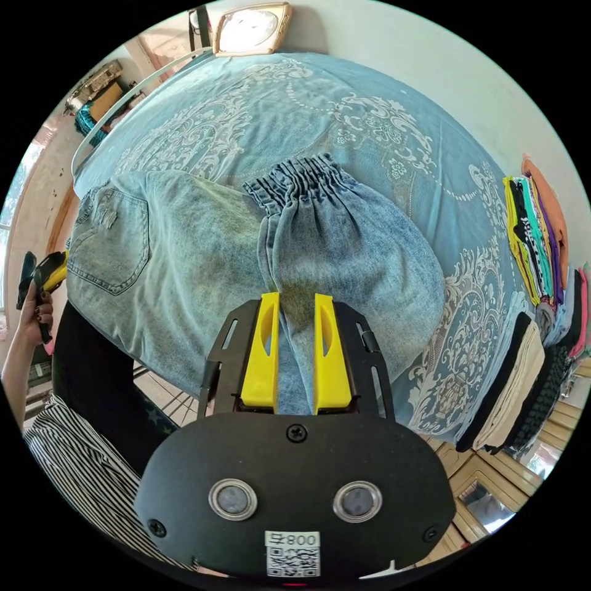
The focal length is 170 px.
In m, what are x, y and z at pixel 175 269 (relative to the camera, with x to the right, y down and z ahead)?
(-0.161, -0.041, 0.192)

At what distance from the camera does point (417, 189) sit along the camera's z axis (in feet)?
0.76

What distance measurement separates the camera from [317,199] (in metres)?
0.19

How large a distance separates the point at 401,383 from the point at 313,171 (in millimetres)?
334

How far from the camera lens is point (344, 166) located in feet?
0.75

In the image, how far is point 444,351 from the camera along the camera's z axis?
229 millimetres

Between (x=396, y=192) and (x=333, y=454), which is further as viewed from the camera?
(x=396, y=192)

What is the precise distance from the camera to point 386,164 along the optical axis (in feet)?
0.75

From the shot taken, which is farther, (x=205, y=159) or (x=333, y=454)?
(x=205, y=159)

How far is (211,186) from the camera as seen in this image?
0.20 meters

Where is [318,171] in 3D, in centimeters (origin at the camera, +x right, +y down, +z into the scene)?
(2.8, -17.2, 19.3)

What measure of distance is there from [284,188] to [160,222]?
0.628 ft

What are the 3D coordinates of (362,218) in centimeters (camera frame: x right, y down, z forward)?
(8.2, -10.2, 19.4)

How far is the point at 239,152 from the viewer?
20.0 centimetres

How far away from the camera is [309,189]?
0.625 ft

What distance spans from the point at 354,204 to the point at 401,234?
0.07m

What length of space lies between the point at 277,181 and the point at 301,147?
0.373 feet

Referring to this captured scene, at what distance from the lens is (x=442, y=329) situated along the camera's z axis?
231 millimetres

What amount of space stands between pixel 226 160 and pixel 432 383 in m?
0.50

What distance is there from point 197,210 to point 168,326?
155 mm

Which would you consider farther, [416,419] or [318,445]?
[416,419]
